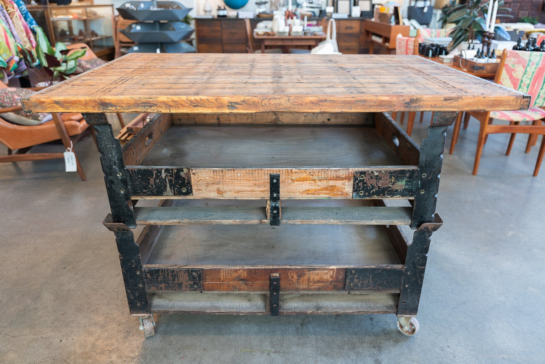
- the lower wooden shelf at pixel (263, 305) length: 0.73 metres
- depth at the wooden kitchen island: 1.44 metres
- the wooden kitchen island length: 1.45 metres
- length of the wooden plank top: 1.32 metres
